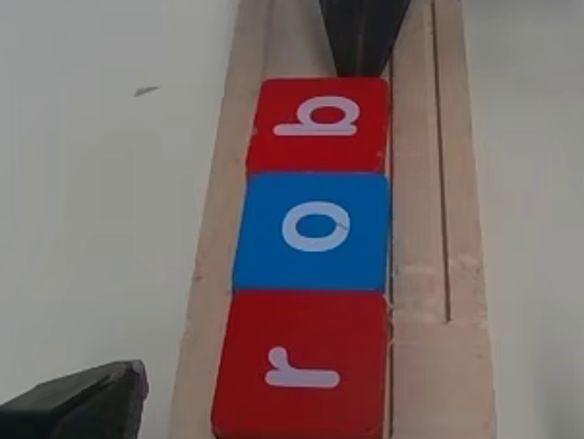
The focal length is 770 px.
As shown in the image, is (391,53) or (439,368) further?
(391,53)

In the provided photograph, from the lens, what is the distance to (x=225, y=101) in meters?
0.188

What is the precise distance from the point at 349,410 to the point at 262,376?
1.7 centimetres

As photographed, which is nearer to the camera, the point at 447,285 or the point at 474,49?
the point at 447,285

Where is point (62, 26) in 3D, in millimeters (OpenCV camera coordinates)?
(-62, -52, 221)

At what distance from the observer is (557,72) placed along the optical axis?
0.187 meters

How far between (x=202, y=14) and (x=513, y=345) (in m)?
0.128

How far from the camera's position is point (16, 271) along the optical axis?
0.548ft

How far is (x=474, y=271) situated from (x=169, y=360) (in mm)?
61

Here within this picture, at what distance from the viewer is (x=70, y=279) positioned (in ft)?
0.538

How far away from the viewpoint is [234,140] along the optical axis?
0.178 m

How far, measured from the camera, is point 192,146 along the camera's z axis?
18.5 centimetres

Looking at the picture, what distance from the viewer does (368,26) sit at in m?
0.179

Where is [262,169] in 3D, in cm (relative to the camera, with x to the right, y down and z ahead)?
(-0.6, -1.0, 16.3)

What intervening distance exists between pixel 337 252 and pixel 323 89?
0.046 meters

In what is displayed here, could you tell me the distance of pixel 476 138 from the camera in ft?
0.578

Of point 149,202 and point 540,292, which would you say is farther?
point 149,202

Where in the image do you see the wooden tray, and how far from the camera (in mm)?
(451,333), 137 mm
